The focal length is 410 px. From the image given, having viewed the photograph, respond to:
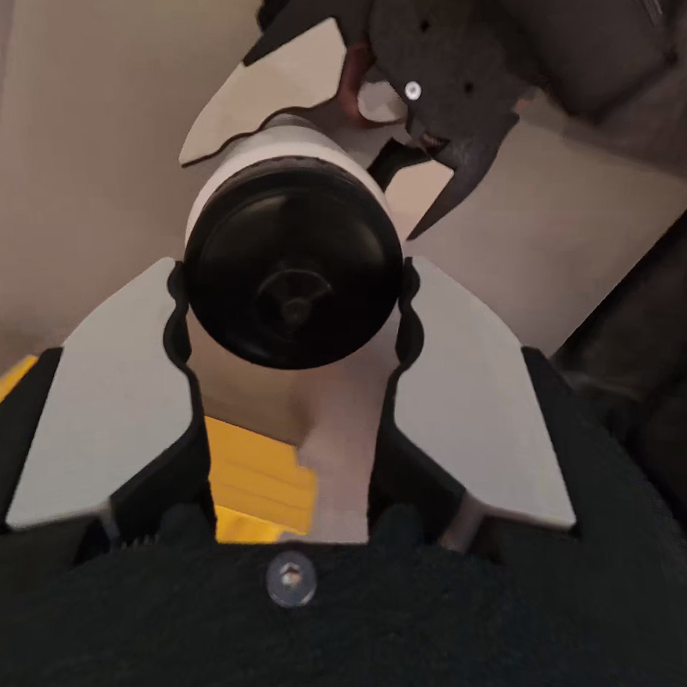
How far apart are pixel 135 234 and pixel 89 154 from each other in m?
0.064

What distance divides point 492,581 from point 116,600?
0.044m

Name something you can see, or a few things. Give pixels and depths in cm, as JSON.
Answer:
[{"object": "black lid", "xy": [291, 267], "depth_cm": 10.9}]

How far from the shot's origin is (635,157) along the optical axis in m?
0.319

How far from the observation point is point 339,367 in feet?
1.293

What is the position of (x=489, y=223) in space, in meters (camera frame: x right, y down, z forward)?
(0.113, -0.099, 0.334)

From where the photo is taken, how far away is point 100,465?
65mm

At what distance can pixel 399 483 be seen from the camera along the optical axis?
0.254 feet

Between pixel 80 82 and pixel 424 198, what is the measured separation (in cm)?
24.0

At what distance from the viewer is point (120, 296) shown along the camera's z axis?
9.7cm

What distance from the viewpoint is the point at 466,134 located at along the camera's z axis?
17.6cm

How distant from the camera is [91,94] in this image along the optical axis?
24.2 cm

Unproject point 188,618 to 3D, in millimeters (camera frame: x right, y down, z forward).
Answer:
(-18, 30, 49)

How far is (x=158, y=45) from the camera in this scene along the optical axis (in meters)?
0.233
